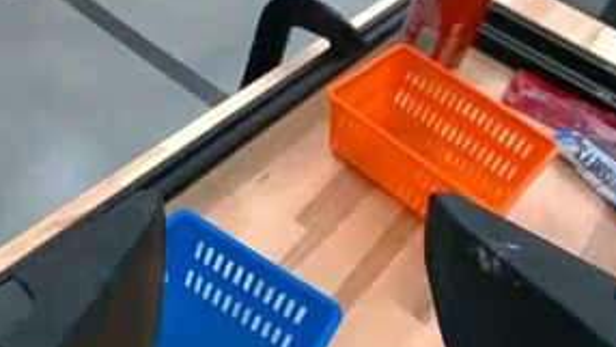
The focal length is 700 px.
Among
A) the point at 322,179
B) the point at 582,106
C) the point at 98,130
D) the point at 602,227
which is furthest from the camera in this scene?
the point at 98,130

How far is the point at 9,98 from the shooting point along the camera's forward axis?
1.70 m

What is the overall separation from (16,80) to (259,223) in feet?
4.82

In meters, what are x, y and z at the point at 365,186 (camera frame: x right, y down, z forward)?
(0.043, 0.009, 0.551)

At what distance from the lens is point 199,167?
50.8 centimetres

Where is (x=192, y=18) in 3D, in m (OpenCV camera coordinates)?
(-0.362, -0.487, 2.137)

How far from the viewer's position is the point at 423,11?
25.04 inches

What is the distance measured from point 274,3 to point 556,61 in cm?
30.2

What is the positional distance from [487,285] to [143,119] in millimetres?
1745

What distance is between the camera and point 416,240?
0.53 m

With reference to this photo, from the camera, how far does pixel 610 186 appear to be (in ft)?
2.00

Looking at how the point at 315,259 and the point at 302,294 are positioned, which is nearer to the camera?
the point at 302,294

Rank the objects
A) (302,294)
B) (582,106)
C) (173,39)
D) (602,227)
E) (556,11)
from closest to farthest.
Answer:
(302,294) < (602,227) < (582,106) < (556,11) < (173,39)

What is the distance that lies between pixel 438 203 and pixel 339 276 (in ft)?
1.27

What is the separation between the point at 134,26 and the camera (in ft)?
6.66

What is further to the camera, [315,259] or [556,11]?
[556,11]

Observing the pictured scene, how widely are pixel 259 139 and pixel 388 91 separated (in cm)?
12.4

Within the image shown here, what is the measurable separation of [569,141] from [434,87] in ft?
0.46

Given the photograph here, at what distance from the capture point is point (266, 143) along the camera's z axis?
555 mm

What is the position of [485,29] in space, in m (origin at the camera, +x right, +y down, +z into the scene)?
(0.184, -0.151, 0.736)

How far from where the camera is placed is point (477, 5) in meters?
0.62

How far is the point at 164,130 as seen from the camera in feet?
5.78

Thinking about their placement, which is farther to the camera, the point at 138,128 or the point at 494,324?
the point at 138,128
